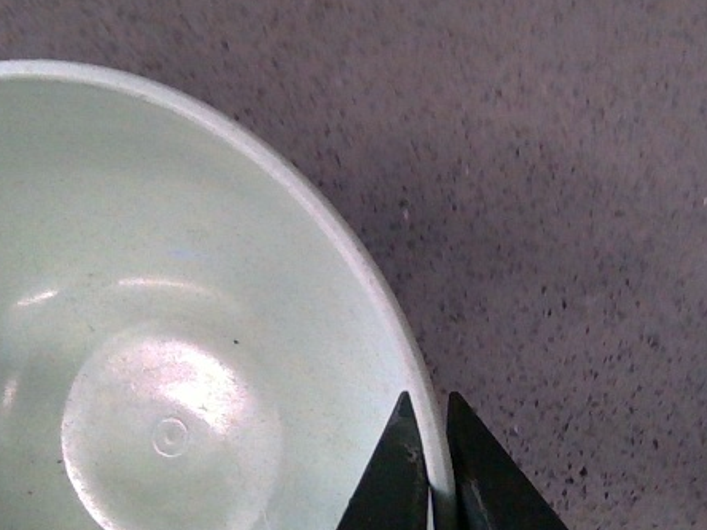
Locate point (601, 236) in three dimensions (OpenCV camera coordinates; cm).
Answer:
(9.0, -1.0, 23.0)

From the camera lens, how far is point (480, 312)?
0.726ft

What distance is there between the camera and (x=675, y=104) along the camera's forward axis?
245 mm

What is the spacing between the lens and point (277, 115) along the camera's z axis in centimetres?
24.2

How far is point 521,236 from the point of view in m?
0.230

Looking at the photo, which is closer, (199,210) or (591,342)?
(199,210)

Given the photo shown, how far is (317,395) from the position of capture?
0.131 meters

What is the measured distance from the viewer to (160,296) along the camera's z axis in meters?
0.140

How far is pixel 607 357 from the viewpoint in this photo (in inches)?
8.55

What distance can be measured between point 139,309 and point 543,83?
0.181 m

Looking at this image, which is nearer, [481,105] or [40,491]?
[40,491]

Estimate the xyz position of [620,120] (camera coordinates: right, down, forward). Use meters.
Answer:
(0.103, -0.056, 0.243)

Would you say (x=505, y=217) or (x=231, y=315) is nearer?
(x=231, y=315)

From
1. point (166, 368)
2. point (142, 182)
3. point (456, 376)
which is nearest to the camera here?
point (142, 182)

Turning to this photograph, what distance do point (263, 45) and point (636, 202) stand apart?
0.510 ft

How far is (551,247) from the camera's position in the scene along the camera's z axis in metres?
0.228

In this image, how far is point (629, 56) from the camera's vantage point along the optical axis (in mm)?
251

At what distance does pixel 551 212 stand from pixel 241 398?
14.3 centimetres

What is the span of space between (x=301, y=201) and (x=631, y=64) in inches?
8.53

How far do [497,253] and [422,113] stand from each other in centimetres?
6.2

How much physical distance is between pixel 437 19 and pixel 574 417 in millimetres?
162

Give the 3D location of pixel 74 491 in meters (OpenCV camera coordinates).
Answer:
(-0.064, 0.052, 0.144)

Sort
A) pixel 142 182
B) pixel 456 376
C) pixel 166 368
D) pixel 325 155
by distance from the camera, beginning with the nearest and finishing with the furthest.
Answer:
1. pixel 142 182
2. pixel 166 368
3. pixel 456 376
4. pixel 325 155
